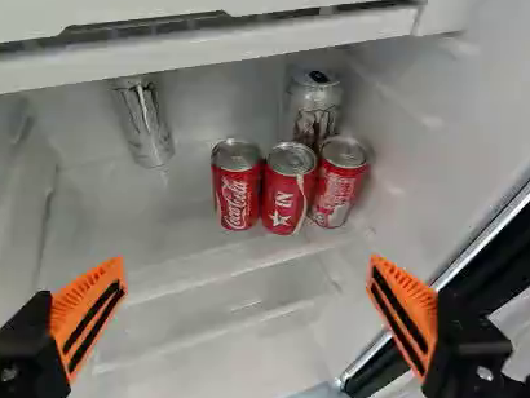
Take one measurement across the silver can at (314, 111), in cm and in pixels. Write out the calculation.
Physical size ≈ 5.4 cm
Edges: (290, 108), (339, 114)
Apparent size = sqrt((339 - 290)^2 + (114 - 108)^2) = 49 px
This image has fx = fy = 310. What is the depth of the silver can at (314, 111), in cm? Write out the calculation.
Distance from the camera = focal length * physical size / apparent size = 310 * 5.4 / 49 = 34.2 cm
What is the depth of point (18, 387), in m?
0.10
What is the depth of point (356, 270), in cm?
42.8
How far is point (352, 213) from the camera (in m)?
0.38
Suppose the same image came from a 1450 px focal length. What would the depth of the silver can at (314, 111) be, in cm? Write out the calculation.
Distance from the camera = focal length * physical size / apparent size = 1450 * 5.4 / 49 = 159.8 cm
